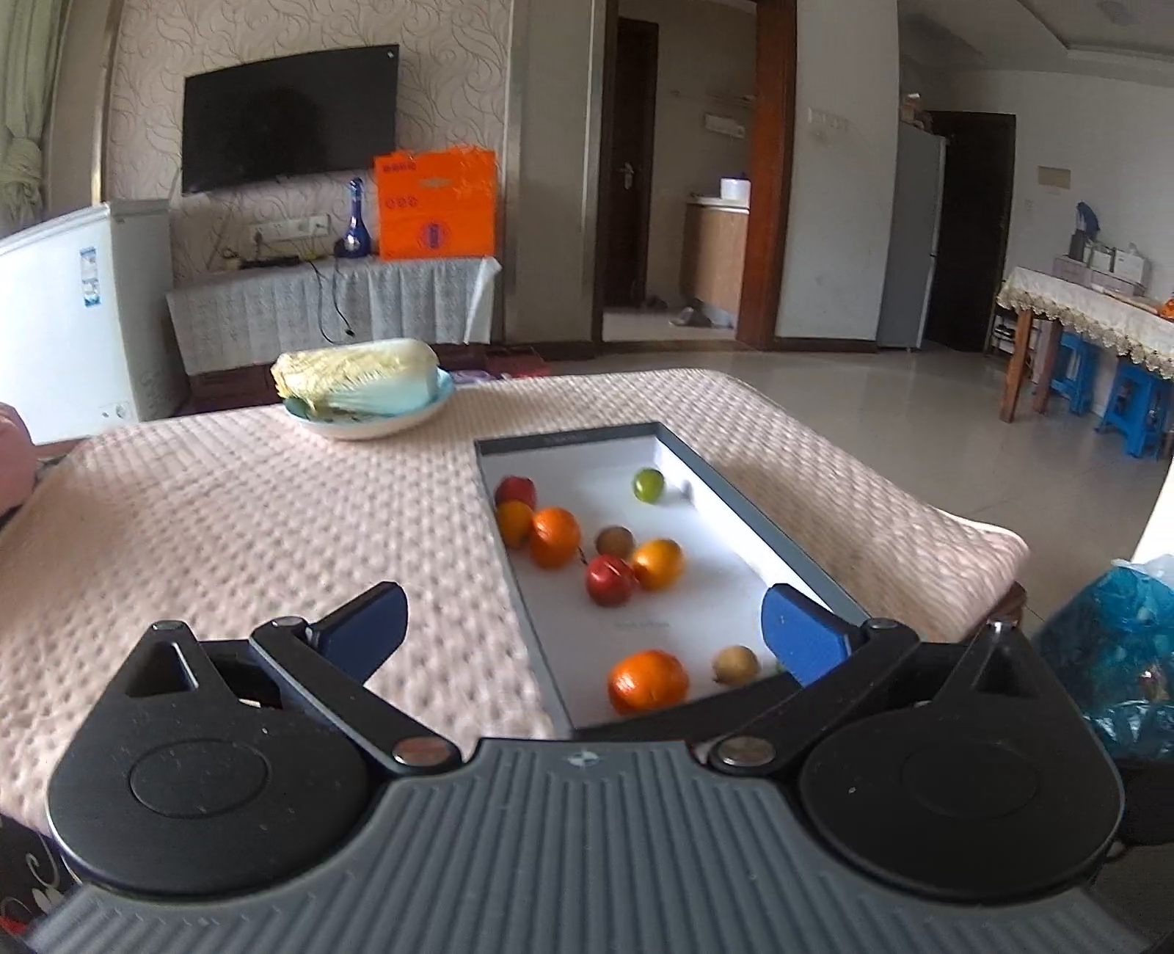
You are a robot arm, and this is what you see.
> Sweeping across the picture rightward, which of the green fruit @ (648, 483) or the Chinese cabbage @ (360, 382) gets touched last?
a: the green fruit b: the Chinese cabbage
a: the green fruit
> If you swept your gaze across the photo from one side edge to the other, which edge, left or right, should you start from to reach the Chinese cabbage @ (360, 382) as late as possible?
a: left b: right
b: right
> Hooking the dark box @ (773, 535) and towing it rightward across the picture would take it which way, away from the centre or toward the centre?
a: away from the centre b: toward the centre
a: away from the centre
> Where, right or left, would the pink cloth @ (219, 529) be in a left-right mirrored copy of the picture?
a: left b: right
b: right
